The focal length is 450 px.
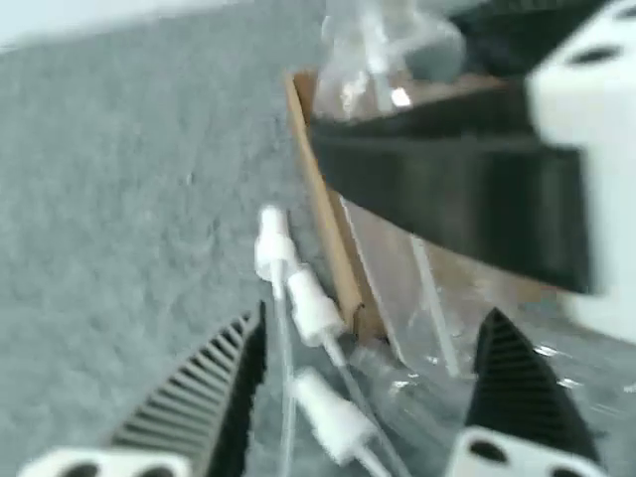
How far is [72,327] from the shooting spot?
0.849 ft

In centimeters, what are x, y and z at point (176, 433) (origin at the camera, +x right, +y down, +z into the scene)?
(-2.5, 3.4, 8.0)

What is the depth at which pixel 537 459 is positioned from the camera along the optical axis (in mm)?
70

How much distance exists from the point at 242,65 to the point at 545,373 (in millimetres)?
373

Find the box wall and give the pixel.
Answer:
(323, 224)

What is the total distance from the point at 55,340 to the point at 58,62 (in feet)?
0.972

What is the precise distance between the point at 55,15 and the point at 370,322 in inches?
17.90

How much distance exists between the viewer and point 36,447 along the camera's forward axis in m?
0.226

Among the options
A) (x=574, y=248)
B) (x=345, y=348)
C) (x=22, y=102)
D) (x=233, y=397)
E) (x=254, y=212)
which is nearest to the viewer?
(x=574, y=248)

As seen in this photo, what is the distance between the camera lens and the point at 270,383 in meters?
0.228

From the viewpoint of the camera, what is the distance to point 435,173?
0.244 ft

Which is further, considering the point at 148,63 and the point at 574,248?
the point at 148,63

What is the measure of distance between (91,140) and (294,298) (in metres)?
0.238

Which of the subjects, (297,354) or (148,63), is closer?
(297,354)

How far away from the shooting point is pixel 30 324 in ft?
0.861

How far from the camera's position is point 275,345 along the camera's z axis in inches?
9.34

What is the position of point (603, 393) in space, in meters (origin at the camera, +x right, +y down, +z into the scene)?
(0.132, 0.069, 0.207)

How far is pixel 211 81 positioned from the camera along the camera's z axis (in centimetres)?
39.0
